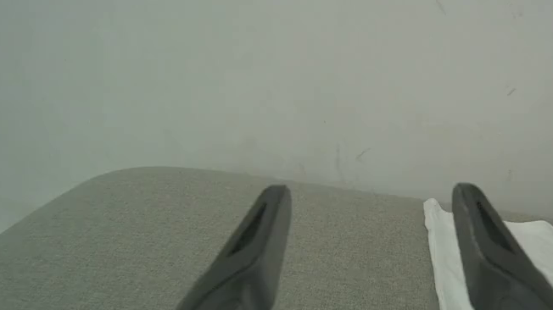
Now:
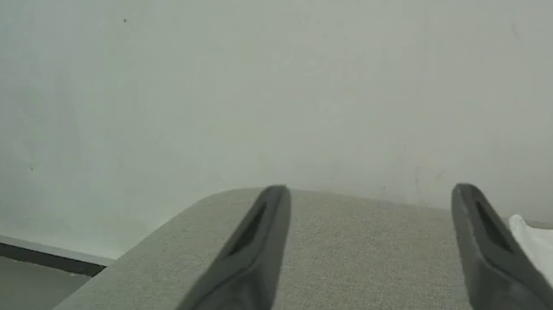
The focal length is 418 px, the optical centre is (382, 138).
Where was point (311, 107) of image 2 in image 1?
[219, 78]
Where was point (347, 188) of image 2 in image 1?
[260, 167]
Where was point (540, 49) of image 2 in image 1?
[464, 25]
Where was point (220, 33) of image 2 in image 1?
out of view
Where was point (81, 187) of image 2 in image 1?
out of view
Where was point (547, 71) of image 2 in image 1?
[471, 48]
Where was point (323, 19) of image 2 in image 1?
out of view
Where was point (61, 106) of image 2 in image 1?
out of view
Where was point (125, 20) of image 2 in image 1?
out of view
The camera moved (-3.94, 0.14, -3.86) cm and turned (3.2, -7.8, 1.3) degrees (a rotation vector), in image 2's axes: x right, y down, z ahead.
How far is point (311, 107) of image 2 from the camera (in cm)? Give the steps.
In image 1: (219, 78)
Lens distortion: small
Corrected for the turn = (219, 78) rotated by (-3.2, 7.8, -1.3) degrees = (281, 107)
Parallax in x = 281 - 311 = -30 px
Pixels from centre = 281 - 382 = -101 px
Depth = (focal length × move right - pixels from centre × move ahead) / parallax = (418 × (-3.94) - (-101) × (-3.86)) / (-30) = (-1646.92 - 389.86) / (-30) = -2036.78 / (-30) = 67.9 cm
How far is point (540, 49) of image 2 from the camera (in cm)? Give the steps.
In image 1: (464, 25)
Lens distortion: small
Corrected for the turn = (464, 25) rotated by (-3.2, 7.8, -1.3) degrees = (521, 44)
Parallax in x = 521 - 540 = -19 px
Pixels from centre = 521 - 382 = 139 px
Depth = (focal length × move right - pixels from centre × move ahead) / parallax = (418 × (-3.94) - 139 × (-3.86)) / (-19) = (-1646.92 - (-536.54)) / (-19) = -1110.38 / (-19) = 58.4 cm
